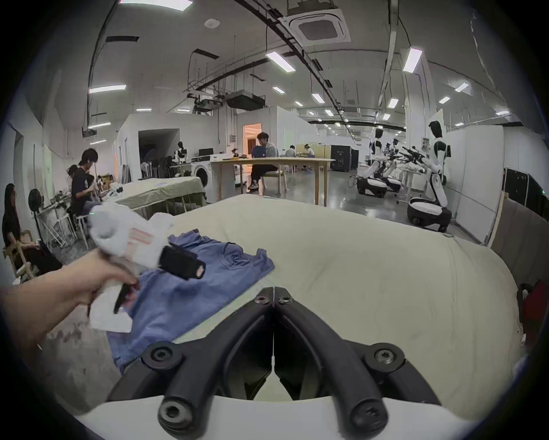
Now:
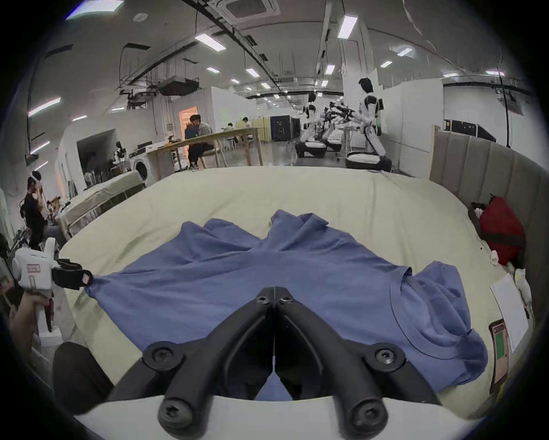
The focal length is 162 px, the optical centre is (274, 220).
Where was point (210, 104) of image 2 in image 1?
[274, 123]
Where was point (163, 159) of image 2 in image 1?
[226, 170]
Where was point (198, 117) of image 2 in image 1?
[266, 136]
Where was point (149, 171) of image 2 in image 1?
[210, 179]
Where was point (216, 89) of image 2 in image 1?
[282, 110]
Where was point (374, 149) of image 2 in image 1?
[437, 198]
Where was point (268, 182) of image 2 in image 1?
[360, 240]
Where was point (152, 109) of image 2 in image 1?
[217, 118]
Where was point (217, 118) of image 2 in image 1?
[280, 139]
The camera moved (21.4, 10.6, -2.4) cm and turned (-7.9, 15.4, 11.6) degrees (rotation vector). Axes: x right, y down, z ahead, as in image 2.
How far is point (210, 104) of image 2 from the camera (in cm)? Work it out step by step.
Match in image 1: (274, 123)
Lens distortion: too large to triangulate
Depth ≈ 531.5 cm
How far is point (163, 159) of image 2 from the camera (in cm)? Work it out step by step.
Match in image 1: (226, 170)
Lens distortion: too large to triangulate
Depth ≈ 223.1 cm
